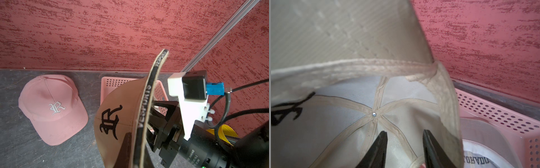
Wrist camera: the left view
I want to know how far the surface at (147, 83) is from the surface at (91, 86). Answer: Estimated: 19.4 inches.
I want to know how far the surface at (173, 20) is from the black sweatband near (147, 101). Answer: Estimated: 20.9 inches.
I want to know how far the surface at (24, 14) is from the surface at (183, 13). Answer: Estimated: 24.8 inches.
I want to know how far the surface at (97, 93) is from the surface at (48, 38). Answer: Estimated: 11.8 inches.
